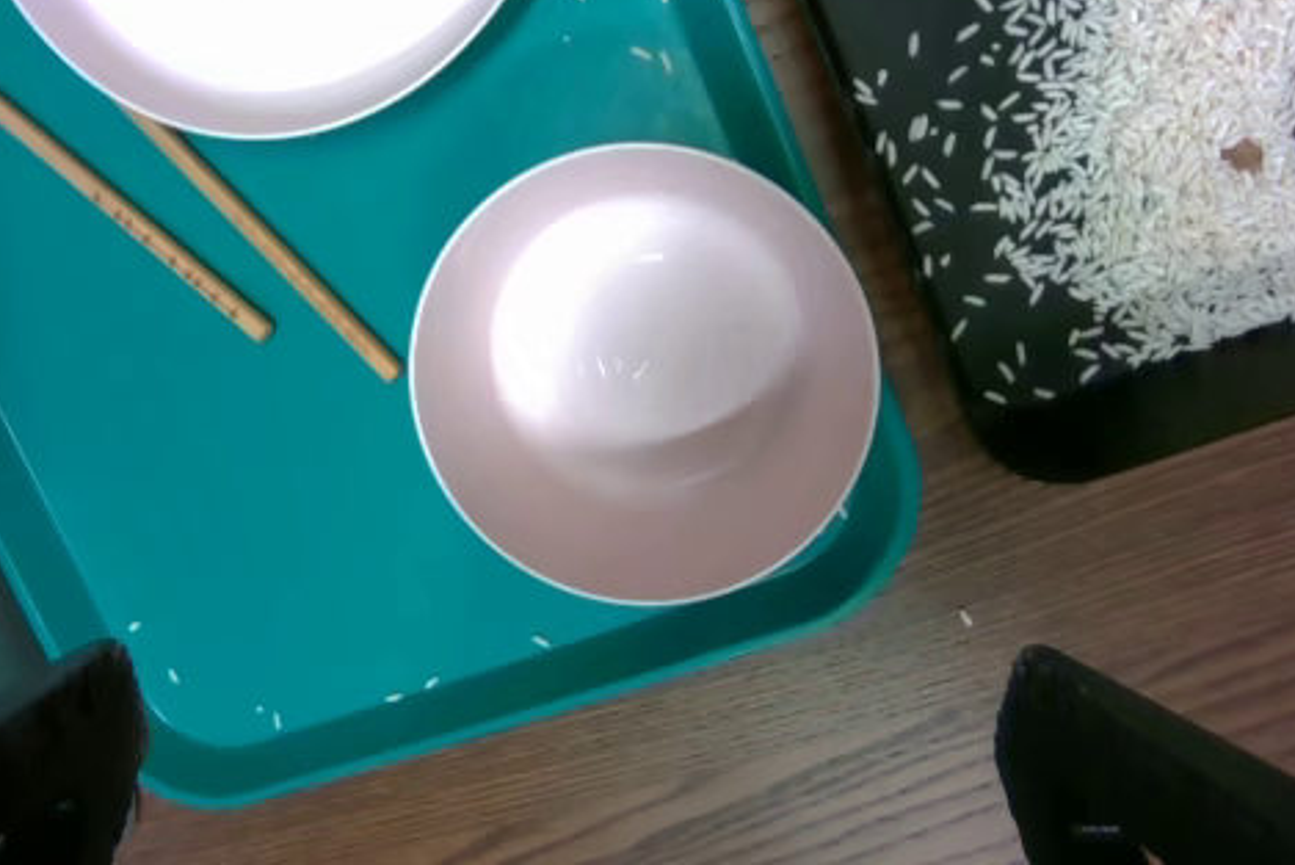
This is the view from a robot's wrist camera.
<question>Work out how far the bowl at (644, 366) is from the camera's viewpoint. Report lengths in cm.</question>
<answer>27.4 cm</answer>
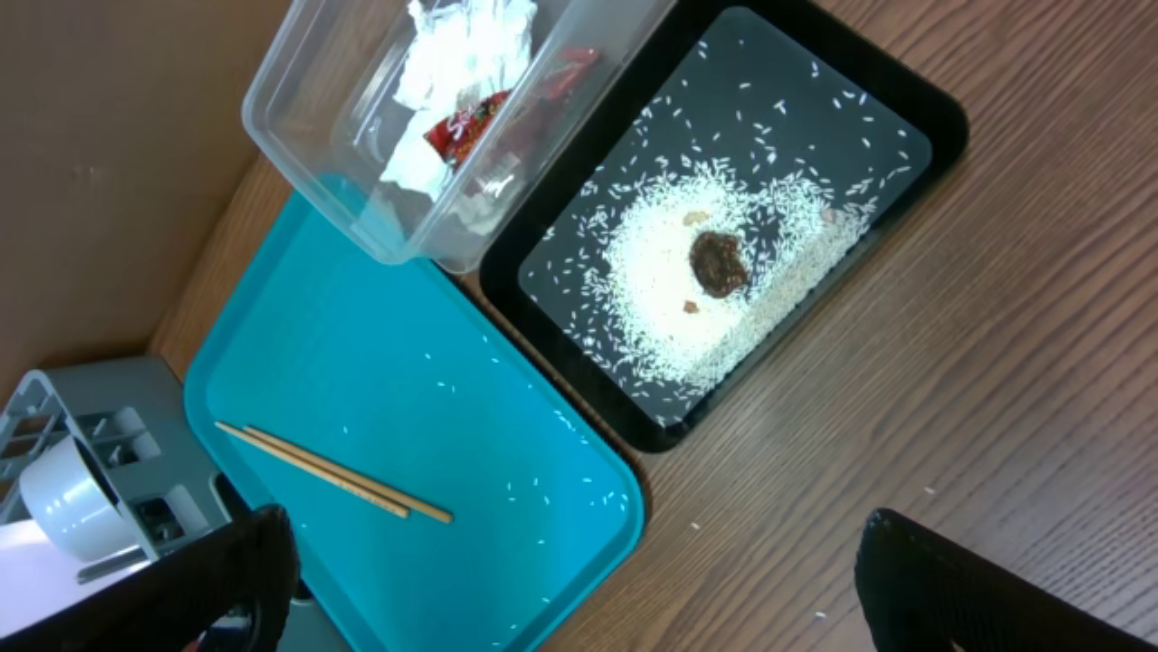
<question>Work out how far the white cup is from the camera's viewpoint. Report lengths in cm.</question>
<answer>47.9 cm</answer>
